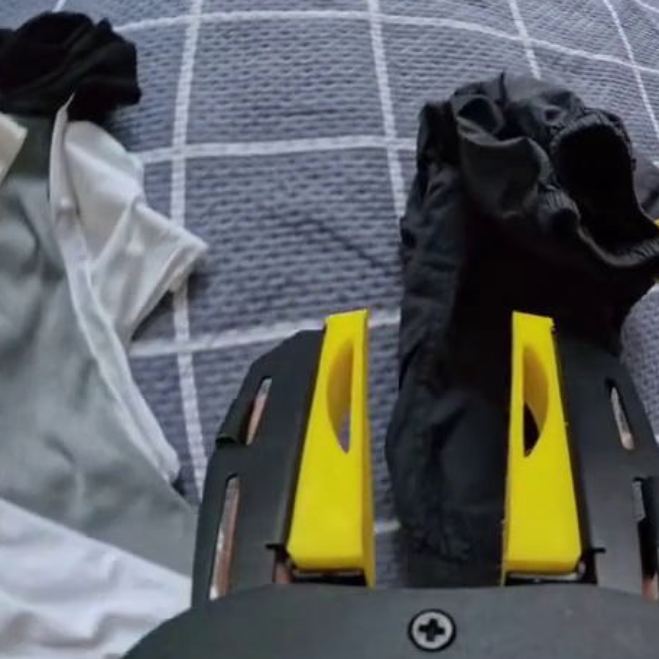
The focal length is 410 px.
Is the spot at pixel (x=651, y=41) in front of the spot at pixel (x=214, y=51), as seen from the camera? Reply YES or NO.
NO
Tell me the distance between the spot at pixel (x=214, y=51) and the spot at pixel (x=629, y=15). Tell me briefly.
Best guess: 60.4 centimetres.
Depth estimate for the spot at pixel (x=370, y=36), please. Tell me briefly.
35.0 centimetres from the camera.
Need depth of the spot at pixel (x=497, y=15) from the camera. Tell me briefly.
The depth is 36.8 centimetres.
